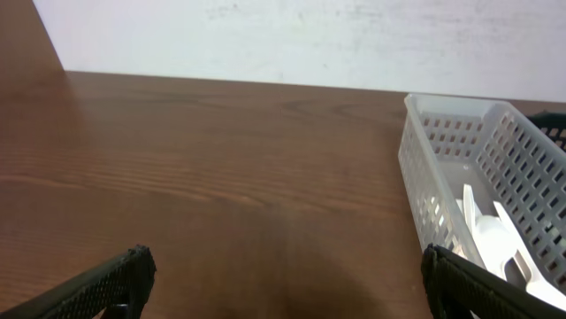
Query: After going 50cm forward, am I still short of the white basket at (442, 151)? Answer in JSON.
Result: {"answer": false}
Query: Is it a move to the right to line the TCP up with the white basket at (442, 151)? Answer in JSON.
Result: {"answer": true}
